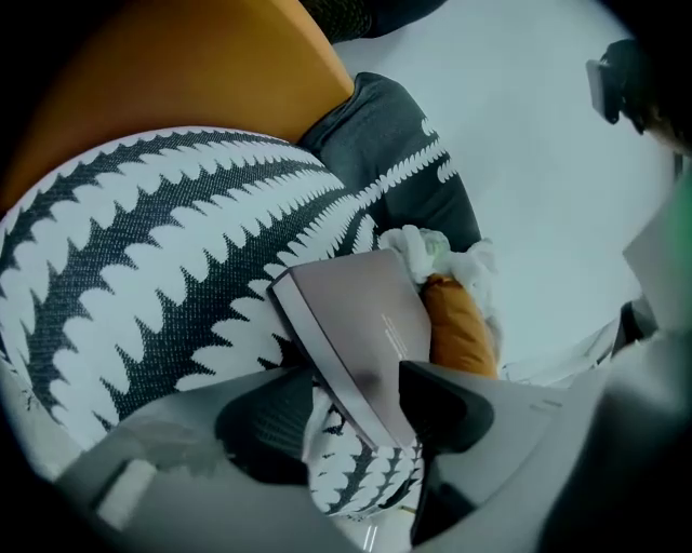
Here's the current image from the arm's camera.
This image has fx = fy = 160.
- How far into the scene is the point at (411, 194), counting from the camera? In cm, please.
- Maybe 38.6 cm.
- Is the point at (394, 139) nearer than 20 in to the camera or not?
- Yes.
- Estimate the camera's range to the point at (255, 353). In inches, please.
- I'd say 3.2 in.
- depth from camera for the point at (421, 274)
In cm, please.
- 36.6 cm or so.
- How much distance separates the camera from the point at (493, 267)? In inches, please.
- Estimated at 15.9 in.
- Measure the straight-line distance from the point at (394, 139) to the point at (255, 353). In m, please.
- Estimated: 0.480 m.
